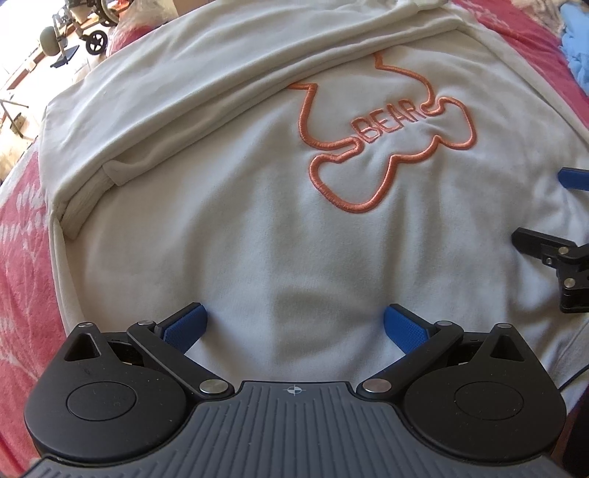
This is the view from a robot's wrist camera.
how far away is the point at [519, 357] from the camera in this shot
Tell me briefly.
Looking through the camera, the point at [519, 357] is about 6.5 cm away.
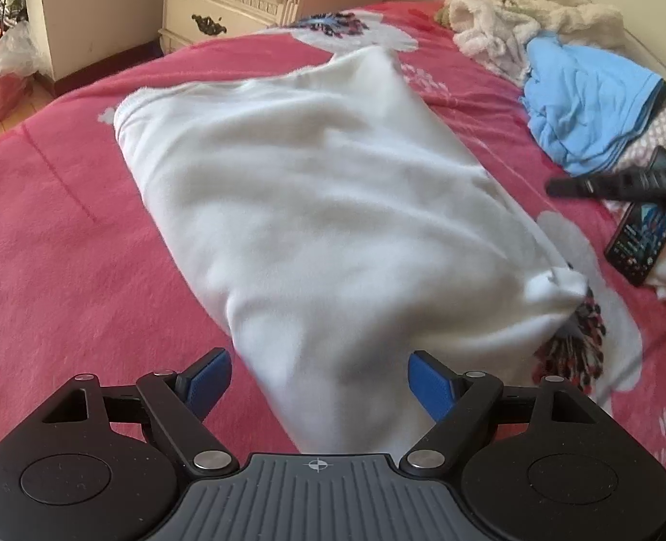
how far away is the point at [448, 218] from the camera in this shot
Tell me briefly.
Looking through the camera, the point at [448, 218] is about 20.8 cm away.
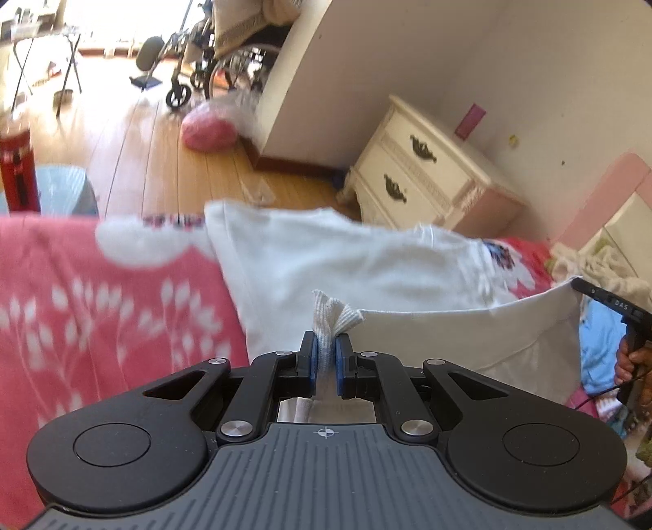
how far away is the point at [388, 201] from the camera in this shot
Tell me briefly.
Looking through the camera, the point at [388, 201] is about 113.2 cm away.
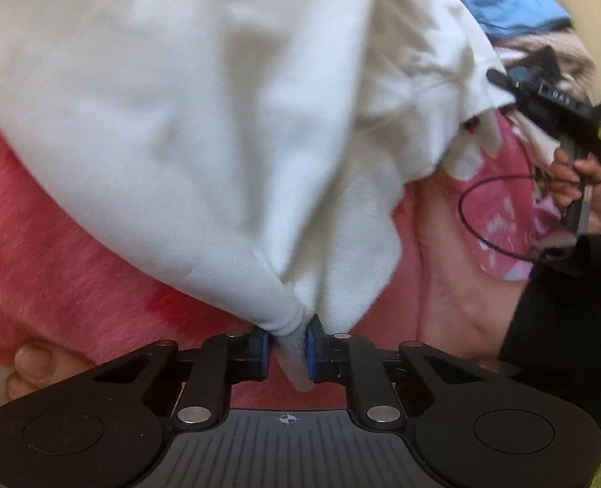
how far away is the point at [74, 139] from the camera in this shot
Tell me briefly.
Looking through the camera, the point at [74, 139] is about 9.0 cm away.
